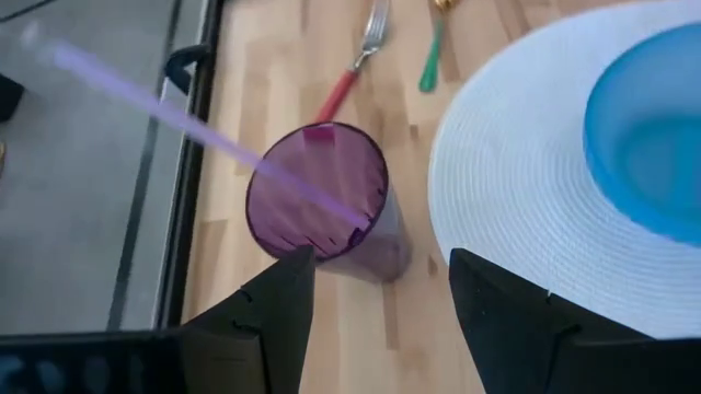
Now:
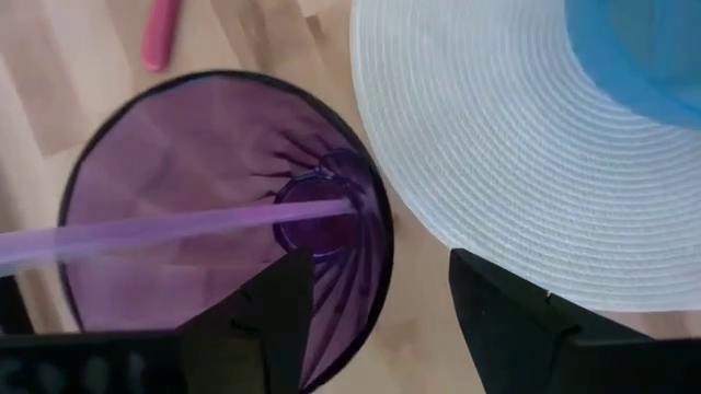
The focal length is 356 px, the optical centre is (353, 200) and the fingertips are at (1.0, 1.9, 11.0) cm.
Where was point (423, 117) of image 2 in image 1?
[472, 204]
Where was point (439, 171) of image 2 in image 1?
[476, 243]
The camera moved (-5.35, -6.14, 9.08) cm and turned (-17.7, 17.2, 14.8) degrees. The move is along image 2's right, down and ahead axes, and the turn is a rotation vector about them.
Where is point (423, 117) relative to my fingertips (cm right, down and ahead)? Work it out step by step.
In image 1: (472, 204)
Lens distortion: small
Corrected for the turn = (472, 204) rotated by (17.7, -17.2, -14.8) degrees = (347, 76)
Parallax in x = 347 - 423 = -76 px
Pixels from centre = 347 - 353 = -6 px
Depth = (focal length · move right - pixels from centre · move ahead) / parallax = (356 · (-5.35) - (-6) · 9.08) / (-76) = (-1904.6 - (-54.48)) / (-76) = -1850.12 / (-76) = 24.3 cm
Right of the camera = (x - centre x) · depth / focal length = (423 - 353) · 24.3 / 356 = 4.8 cm
Down from the camera = (y - centre y) · depth / focal length = (117 - 200) · 24.3 / 356 = -5.7 cm
From the fingertips = (right, down, depth) - fingertips = (4.8, -5.7, 24.3) - (1.0, 1.9, 11.0) = (3.8, -7.6, 13.3) cm
Between the fingers? no
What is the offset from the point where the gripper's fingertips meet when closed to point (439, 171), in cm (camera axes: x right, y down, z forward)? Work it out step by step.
In image 1: (476, 243)
Lens distortion: small
Corrected for the turn = (476, 243) rotated by (17.7, -17.2, -14.8) degrees = (359, 115)
Parallax in x = 359 - 439 = -80 px
Pixels from centre = 359 - 353 = 6 px
Depth = (focal length · move right - pixels from centre · move ahead) / parallax = (356 · (-5.35) - 6 · 9.08) / (-80) = (-1904.6 - 54.48) / (-80) = -1959.08 / (-80) = 24.5 cm
Right of the camera = (x - centre x) · depth / focal length = (439 - 353) · 24.5 / 356 = 5.9 cm
Down from the camera = (y - centre y) · depth / focal length = (171 - 200) · 24.5 / 356 = -2.0 cm
From the fingertips = (right, down, depth) - fingertips = (5.9, -2.0, 24.5) - (1.0, 1.9, 11.0) = (4.9, -3.9, 13.5) cm
Between the fingers? no
